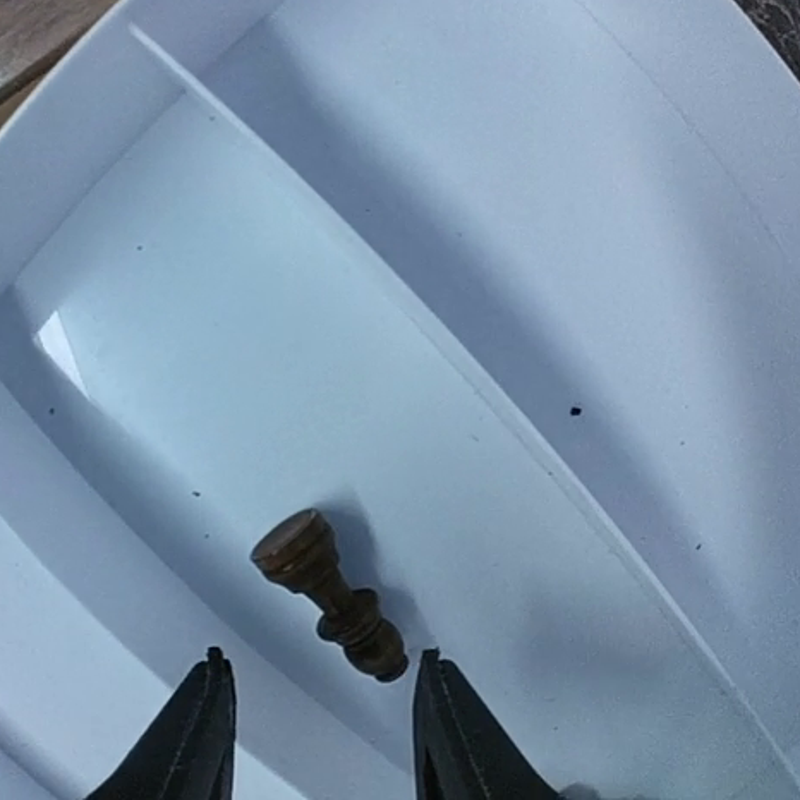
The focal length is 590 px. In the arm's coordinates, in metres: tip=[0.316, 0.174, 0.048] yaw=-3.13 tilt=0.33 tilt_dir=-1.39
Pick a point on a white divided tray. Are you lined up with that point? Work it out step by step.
White divided tray: at (313, 241)
Where the gripper would land: (331, 622)
Offset right in the image ≈ -0.003 m
Offset up in the image ≈ 0.078 m
Image right, in the arm's axes = (cos(yaw), sin(yaw)) = (cos(-3.13), sin(-3.13)) = (-1.000, -0.012)
Image up, in the arm's axes = (-sin(yaw), cos(yaw)) = (0.012, -1.000)
Move = offset right · image right + offset up · image up = -0.003 · (-1.000, -0.012) + 0.078 · (0.012, -1.000) = (0.004, -0.078) m
Target = tip + move = (0.316, 0.174) + (0.004, -0.078) = (0.320, 0.096) m
Length of the move = √(0.004² + (-0.078)²) = 0.078 m
Lined up (within 0.02 m)? 0.078 ≥ 0.02, so no
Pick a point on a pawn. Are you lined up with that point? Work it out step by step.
Pawn: at (294, 555)
Where the gripper would land: (331, 622)
Offset right in the image ≈ -0.007 m
Offset up in the image ≈ 0.016 m
Image right, in the arm's axes = (cos(yaw), sin(yaw)) = (cos(-3.13), sin(-3.13)) = (-1.000, -0.012)
Image up, in the arm's axes = (-sin(yaw), cos(yaw)) = (0.012, -1.000)
Move = offset right · image right + offset up · image up = -0.007 · (-1.000, -0.012) + 0.016 · (0.012, -1.000) = (0.007, -0.016) m
Target = tip + move = (0.316, 0.174) + (0.007, -0.016) = (0.323, 0.158) m
Length of the move = √(0.007² + (-0.016)²) = 0.017 m
Lined up (within 0.02 m)? 0.017 < 0.02, so yes
